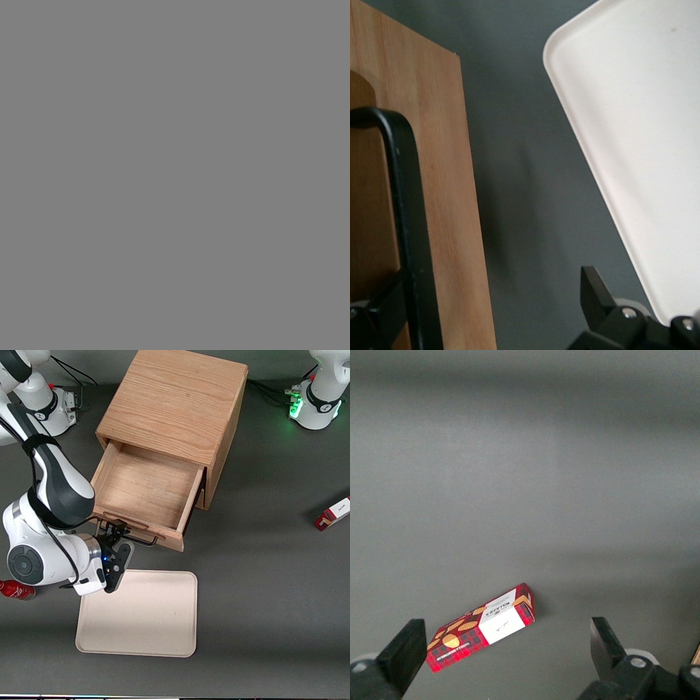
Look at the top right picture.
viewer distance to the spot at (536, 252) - 37.5 centimetres
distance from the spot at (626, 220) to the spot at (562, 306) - 14.2 centimetres
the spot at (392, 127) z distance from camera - 11.7 centimetres
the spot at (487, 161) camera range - 39.6 centimetres
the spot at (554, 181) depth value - 36.0 centimetres
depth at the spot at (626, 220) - 32.7 centimetres
